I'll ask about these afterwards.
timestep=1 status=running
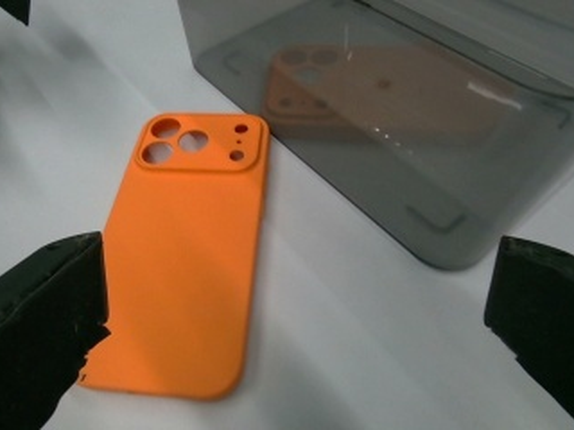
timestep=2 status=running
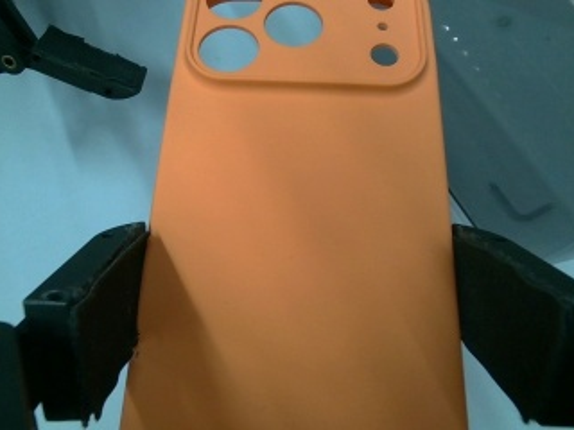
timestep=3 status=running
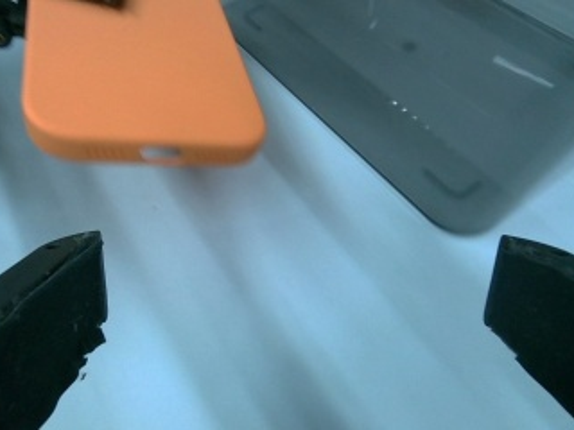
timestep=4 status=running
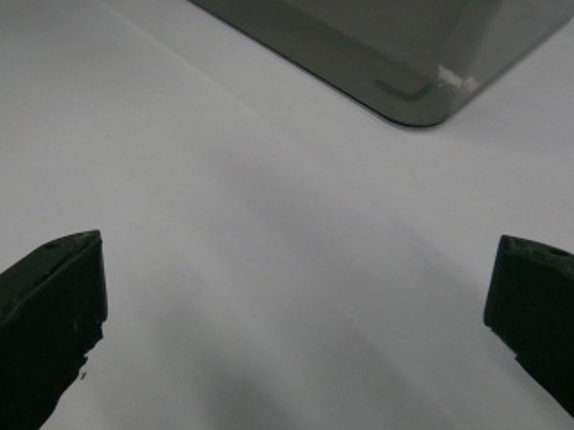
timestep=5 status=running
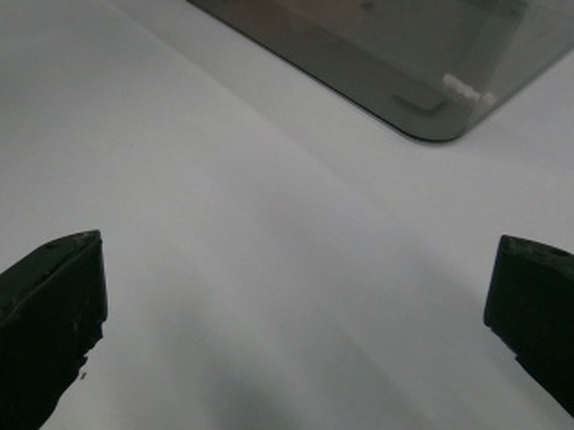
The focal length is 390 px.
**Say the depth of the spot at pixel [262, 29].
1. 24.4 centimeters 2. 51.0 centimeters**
1

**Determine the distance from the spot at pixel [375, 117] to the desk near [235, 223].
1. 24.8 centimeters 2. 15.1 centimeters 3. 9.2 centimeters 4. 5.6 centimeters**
3

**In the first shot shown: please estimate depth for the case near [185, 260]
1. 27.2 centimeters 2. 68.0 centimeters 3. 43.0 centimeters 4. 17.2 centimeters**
4

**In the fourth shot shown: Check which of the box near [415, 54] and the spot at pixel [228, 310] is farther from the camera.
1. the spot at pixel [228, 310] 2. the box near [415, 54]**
2

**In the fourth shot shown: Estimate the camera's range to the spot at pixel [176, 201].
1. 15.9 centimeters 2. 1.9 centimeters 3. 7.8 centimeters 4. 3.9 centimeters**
1

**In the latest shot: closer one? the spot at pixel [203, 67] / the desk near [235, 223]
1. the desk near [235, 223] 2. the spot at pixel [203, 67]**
1

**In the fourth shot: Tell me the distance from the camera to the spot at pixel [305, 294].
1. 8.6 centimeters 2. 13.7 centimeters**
2

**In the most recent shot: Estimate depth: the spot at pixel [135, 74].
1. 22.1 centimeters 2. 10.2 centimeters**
1

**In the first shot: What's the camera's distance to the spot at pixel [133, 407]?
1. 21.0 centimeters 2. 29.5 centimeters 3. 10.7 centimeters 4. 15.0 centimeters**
4

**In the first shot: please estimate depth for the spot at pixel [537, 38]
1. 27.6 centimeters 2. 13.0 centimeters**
1

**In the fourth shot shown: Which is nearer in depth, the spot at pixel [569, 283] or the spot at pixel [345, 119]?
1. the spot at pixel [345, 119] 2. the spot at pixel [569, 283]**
2

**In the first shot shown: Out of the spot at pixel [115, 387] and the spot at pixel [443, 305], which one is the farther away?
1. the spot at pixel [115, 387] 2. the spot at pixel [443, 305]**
2

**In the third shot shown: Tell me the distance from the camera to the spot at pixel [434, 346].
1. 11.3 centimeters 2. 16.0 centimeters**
2

